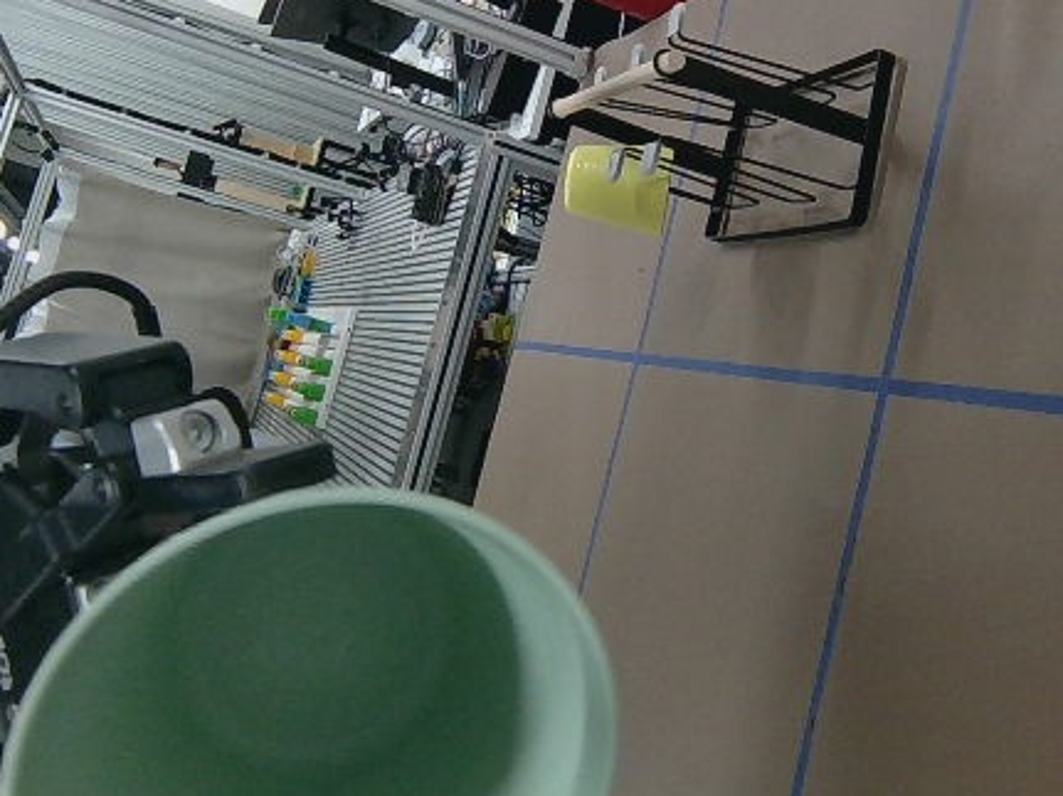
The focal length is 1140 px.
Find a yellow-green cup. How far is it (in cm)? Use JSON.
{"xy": [336, 671], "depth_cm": 22.8}
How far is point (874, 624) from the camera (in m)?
0.686
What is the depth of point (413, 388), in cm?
206.6
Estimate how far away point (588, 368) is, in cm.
122.6
